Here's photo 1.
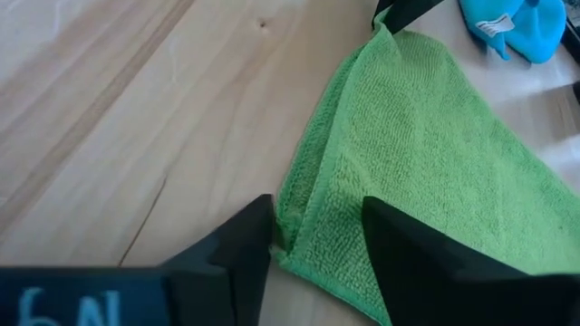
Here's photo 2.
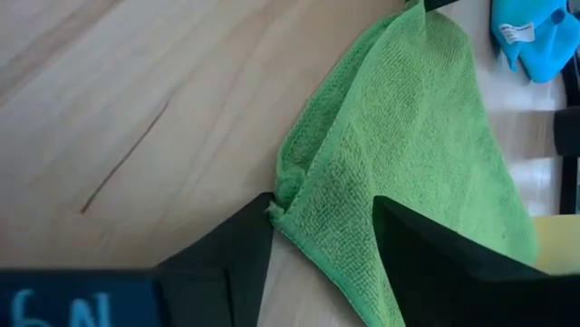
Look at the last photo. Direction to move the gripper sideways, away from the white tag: left.
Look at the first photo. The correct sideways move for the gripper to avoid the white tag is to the left.
